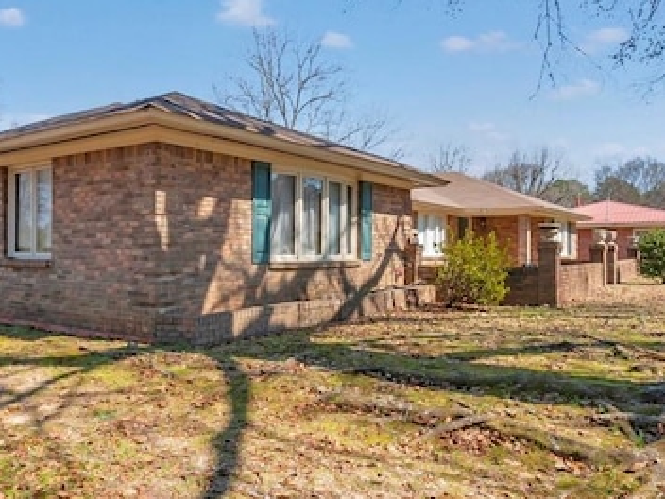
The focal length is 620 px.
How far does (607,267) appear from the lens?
69.2ft

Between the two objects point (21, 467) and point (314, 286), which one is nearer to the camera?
point (21, 467)

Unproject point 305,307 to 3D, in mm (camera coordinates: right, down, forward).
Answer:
(-461, 915, 9914)

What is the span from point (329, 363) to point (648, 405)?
118 inches

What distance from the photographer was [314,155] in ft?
32.6

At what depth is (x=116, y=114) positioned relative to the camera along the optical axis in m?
7.32

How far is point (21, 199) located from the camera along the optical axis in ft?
31.5

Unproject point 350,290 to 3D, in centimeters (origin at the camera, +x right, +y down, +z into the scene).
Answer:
(30, 76, 1181)

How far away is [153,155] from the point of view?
7.80 meters

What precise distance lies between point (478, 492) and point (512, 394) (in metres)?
2.06

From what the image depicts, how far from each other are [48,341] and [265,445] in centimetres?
491

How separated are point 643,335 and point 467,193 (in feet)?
49.2

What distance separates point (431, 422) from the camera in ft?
15.2

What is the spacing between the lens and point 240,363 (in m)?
6.70

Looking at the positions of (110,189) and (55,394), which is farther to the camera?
(110,189)

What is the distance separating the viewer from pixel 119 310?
8189 millimetres

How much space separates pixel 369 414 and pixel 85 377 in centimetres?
288

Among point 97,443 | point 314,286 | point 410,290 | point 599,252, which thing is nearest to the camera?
point 97,443

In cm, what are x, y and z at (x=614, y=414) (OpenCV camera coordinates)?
(204, 121, 482)

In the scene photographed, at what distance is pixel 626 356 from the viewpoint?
760cm

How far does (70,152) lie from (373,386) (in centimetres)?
569

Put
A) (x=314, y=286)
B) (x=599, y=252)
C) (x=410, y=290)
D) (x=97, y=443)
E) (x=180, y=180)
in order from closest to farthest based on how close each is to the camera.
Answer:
(x=97, y=443)
(x=180, y=180)
(x=314, y=286)
(x=410, y=290)
(x=599, y=252)

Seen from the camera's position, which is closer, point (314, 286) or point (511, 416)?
point (511, 416)
